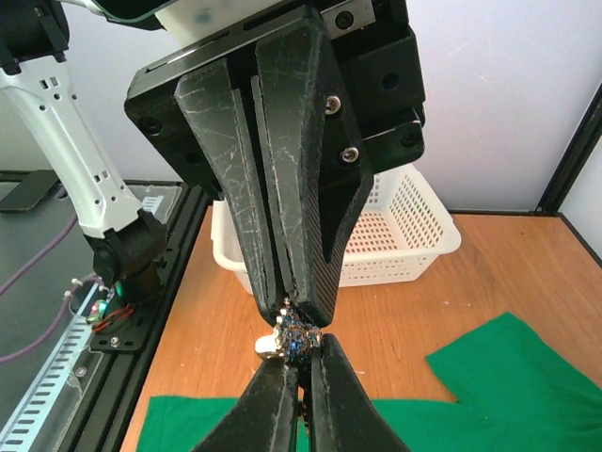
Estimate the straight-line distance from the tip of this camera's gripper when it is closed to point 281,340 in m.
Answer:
0.021

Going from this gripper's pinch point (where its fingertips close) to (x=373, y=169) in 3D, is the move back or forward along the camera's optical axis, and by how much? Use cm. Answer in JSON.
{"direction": "forward", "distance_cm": 5.5}

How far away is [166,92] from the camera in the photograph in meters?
0.120

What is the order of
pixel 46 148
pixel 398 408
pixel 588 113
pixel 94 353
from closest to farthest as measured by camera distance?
pixel 46 148 < pixel 398 408 < pixel 94 353 < pixel 588 113

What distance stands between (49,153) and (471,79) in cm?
64.7

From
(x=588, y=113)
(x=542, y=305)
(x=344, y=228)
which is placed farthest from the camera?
(x=588, y=113)

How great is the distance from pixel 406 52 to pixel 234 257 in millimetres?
445

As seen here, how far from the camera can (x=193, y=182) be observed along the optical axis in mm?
157

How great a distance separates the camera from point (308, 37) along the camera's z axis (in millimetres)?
101

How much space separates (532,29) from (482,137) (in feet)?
0.632

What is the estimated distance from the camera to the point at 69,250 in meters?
0.632

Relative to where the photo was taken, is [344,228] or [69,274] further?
[69,274]

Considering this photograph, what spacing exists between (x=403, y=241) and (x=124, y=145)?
22.89 inches

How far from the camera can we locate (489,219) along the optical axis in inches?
28.12

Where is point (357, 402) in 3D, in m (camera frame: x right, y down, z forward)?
(0.009, 0.029, 0.060)

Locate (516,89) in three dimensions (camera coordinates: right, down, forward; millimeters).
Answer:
(385, -239, 648)

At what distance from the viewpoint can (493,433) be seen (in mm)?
416

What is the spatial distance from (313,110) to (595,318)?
2.113 ft

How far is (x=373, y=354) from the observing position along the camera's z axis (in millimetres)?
491

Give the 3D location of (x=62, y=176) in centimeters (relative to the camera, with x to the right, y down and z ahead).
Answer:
(-26.9, -5.4, 41.1)

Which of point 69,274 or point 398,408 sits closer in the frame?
point 398,408

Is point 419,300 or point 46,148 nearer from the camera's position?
point 46,148

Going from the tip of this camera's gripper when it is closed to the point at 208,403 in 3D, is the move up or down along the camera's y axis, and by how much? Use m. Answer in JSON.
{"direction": "down", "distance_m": 0.182}

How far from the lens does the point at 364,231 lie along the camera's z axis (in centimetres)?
67.6

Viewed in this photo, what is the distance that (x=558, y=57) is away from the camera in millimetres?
612

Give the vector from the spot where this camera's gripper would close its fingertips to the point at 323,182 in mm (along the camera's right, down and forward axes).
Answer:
(7, -48, 39)

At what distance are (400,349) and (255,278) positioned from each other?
465 mm
